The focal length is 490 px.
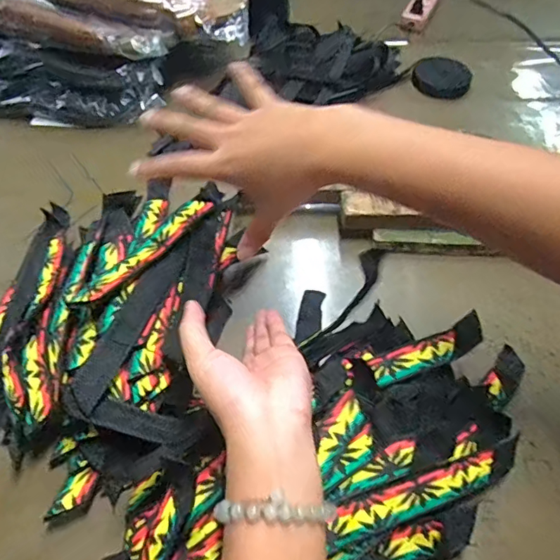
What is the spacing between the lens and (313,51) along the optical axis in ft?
2.43

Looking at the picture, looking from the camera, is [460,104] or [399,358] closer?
[399,358]

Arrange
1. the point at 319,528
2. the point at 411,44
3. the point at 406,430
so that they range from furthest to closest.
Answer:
the point at 411,44, the point at 406,430, the point at 319,528

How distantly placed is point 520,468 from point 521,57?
68.9 centimetres

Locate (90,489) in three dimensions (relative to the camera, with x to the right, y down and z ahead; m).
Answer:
(-0.141, 0.156, 0.361)

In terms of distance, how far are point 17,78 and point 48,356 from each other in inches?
18.28

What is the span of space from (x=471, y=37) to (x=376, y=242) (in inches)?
19.60

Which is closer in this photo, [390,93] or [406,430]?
[406,430]

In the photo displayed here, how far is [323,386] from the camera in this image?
0.37m

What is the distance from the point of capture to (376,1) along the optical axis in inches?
42.51

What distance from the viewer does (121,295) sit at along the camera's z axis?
41.8 cm

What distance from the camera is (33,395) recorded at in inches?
14.68

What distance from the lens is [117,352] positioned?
0.39m

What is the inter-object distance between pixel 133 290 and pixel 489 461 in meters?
0.32

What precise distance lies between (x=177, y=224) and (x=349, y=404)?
0.792 ft

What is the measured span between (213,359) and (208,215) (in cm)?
22.1

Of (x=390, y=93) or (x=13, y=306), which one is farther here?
(x=390, y=93)

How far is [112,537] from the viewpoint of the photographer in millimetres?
360

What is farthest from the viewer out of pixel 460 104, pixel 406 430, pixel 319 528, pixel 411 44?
pixel 411 44

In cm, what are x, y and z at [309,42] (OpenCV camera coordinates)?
(4.6, -37.4, 76.5)

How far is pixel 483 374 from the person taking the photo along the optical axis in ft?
1.45

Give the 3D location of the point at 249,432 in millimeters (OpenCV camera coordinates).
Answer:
(-17, 86, 274)

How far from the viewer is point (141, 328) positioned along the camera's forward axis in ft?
1.34
